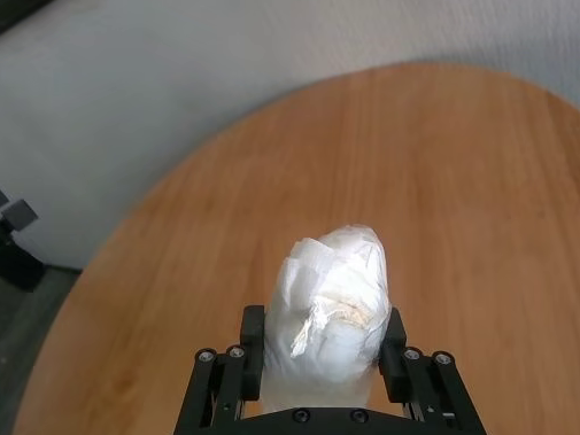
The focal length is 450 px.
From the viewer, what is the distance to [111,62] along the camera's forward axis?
73.4 cm

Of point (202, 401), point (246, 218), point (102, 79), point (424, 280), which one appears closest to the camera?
point (202, 401)

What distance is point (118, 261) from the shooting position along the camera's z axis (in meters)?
0.560

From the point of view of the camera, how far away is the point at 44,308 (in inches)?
84.29

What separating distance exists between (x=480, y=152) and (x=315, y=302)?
286 mm

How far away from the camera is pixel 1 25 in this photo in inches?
29.65

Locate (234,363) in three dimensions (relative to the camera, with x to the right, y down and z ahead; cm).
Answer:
(-1.7, 4.5, 14.0)

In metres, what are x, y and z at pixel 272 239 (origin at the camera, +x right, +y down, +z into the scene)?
(-0.017, 0.021, 0.439)

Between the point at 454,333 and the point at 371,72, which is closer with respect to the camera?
the point at 454,333

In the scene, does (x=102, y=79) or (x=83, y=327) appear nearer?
(x=83, y=327)

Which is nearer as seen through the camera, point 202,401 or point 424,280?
point 202,401

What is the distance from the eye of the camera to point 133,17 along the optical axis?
24.81 inches

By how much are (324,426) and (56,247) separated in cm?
208.6

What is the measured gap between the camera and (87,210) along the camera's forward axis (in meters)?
1.380

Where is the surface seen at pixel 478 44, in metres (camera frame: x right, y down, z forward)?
(0.196, -0.181, 0.464)

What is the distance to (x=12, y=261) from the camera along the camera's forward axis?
84.88 inches

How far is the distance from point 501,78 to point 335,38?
20.1cm

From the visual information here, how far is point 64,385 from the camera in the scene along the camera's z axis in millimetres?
459

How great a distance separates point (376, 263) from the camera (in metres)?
0.153

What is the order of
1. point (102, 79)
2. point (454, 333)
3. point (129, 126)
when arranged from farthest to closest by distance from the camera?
point (129, 126) → point (102, 79) → point (454, 333)

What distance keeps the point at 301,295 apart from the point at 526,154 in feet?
0.909

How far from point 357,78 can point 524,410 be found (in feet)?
1.338

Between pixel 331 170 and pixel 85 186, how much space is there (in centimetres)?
97.6
